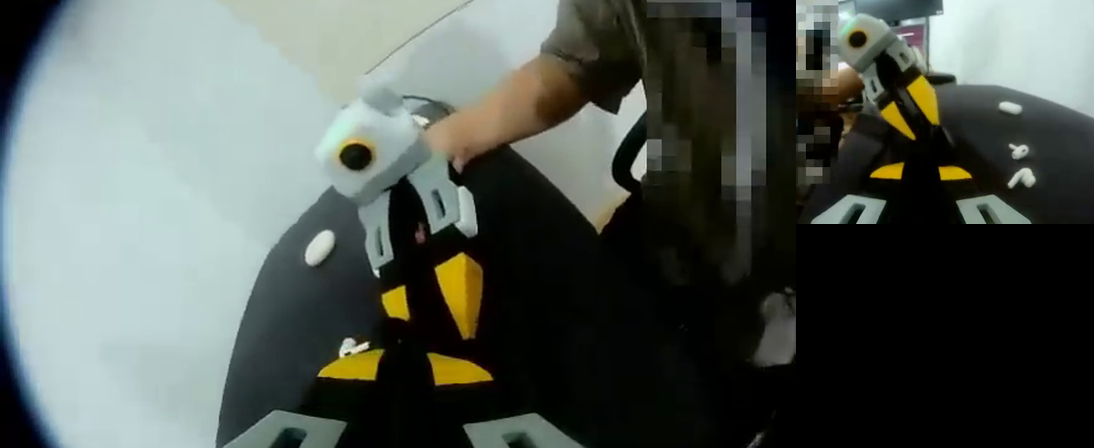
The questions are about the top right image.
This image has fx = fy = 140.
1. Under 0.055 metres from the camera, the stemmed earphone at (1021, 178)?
No
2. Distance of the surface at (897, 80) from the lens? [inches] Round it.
7 inches
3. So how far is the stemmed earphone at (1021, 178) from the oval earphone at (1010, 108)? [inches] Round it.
9 inches
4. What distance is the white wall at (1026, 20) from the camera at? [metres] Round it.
0.48 metres
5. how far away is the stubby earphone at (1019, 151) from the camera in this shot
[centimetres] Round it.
15 centimetres
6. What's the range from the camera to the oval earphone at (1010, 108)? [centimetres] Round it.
32 centimetres
